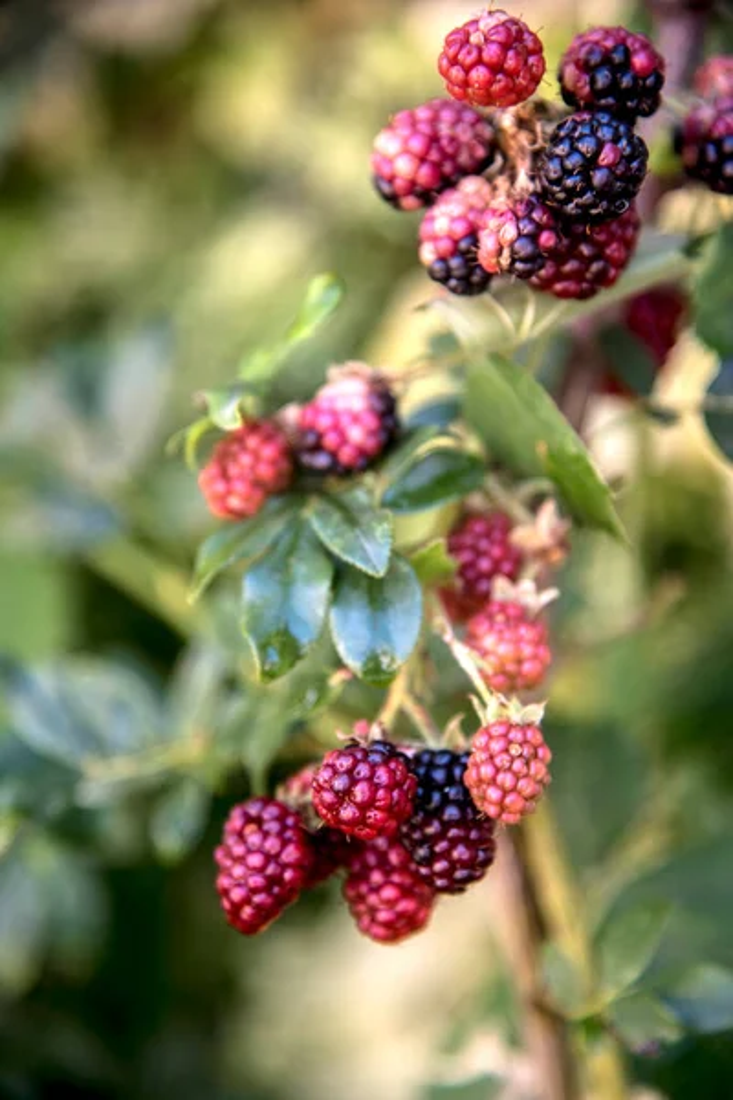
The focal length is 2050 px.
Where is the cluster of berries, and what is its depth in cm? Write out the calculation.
Pixel: (380, 825)
Opposite edges: (218, 888), (548, 763)
Size in the image = √((548 - 218)² + (888 - 763)²) = 353 px
Actual size ≈ 5.3 cm
Depth = focal length × actual size / size in the image = 2050 × 5.3 / 353 = 30.8 cm
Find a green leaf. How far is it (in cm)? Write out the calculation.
Pixel: (536, 439)
Opposite edges: (471, 367), (622, 536)
Size in the image = √((622 - 471)² + (536 - 367)²) = 227 px
Actual size ≈ 3.6 cm
Depth = focal length × actual size / size in the image = 2050 × 3.6 / 227 = 32.5 cm
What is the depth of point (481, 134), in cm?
31.6
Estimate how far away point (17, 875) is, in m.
0.477
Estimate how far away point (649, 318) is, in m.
0.407
